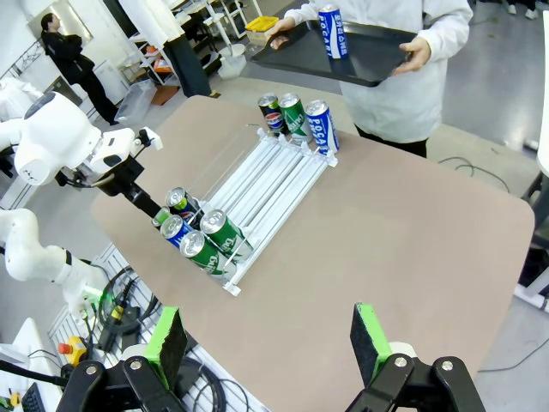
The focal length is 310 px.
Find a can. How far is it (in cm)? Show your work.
Location: (317, 111)
Endpoints: (311, 130), (333, 124)
Span in the image = √((333 − 311)² + (130 − 124)²) = 23 px
Real span ≈ 4.9 cm
Depth = focal length × real span / span in the image = 310 × 4.9 / 23 = 66.0 cm
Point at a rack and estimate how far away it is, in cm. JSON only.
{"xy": [263, 184], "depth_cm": 74.1}
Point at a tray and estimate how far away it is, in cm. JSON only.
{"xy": [376, 55], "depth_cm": 59.6}
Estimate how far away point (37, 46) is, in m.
2.727
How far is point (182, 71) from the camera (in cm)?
238.1
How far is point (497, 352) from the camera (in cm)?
104.2
